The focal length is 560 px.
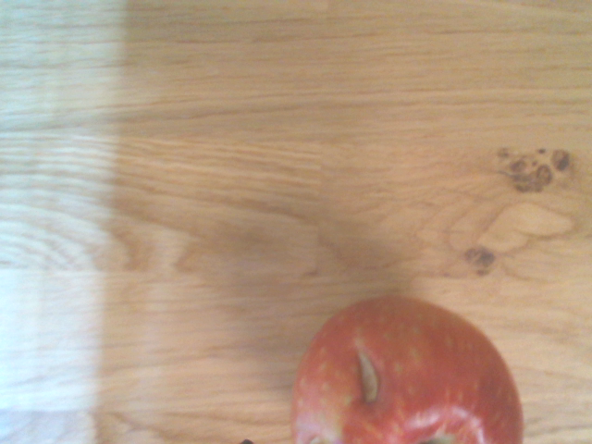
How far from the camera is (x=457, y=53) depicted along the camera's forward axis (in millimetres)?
252

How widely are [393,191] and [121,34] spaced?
14.0 centimetres

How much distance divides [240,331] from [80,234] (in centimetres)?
8.3

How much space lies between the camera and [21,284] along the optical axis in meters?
0.250

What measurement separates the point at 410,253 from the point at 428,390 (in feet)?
0.265

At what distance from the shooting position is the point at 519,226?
0.252 m

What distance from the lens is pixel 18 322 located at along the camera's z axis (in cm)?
24.9

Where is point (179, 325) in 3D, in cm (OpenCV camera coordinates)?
(-5.2, 4.8, 25.0)

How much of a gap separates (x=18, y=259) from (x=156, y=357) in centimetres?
7.5

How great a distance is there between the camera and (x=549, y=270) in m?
0.252

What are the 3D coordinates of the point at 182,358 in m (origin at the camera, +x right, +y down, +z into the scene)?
(-0.051, 0.063, 0.250)

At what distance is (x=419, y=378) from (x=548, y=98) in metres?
0.146

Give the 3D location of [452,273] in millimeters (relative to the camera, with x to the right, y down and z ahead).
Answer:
(69, 25, 251)

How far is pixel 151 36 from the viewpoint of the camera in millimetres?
252

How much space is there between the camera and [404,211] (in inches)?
9.89

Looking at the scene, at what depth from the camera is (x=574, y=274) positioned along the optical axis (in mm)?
252

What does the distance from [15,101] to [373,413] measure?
0.201m

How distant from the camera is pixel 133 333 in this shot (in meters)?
0.250
